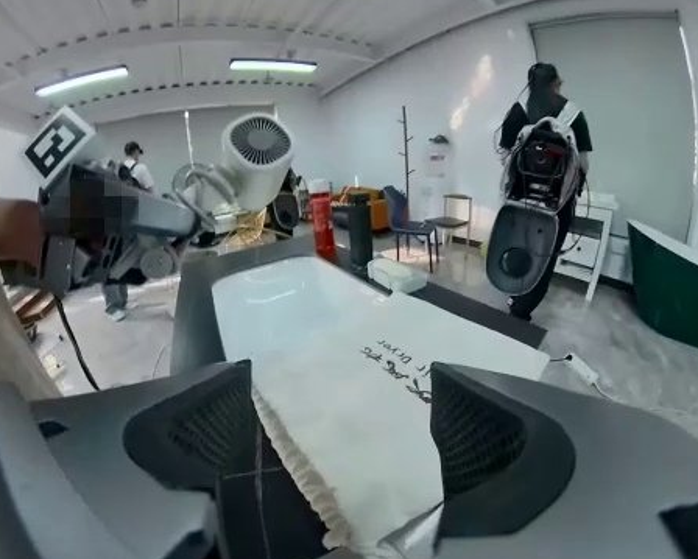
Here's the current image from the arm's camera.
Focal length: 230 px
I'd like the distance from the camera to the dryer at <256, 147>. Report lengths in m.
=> 0.196 metres or so.
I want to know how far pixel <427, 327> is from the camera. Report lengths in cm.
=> Roughly 33.7 centimetres from the viewpoint.
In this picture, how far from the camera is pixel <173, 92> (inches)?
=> Maybe 110.1 inches.
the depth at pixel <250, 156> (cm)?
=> Somewhere near 19.4 centimetres.
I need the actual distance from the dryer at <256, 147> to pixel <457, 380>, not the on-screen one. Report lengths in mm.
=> roughly 239 millimetres
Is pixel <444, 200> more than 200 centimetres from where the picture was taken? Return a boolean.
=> true
